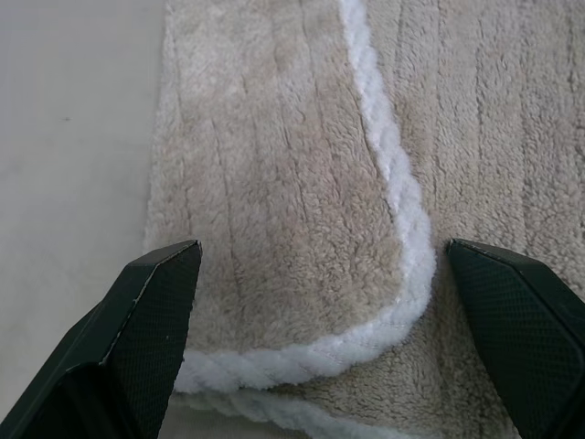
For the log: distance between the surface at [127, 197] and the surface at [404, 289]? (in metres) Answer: 0.102 metres.
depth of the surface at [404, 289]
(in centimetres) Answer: 8.9 centimetres.
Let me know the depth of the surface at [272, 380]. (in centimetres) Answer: 8.7 centimetres.
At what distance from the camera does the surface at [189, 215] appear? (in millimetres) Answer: 115 millimetres.
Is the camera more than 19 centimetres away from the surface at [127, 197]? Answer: Nope.
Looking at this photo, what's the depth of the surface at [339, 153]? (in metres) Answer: 0.106 metres.
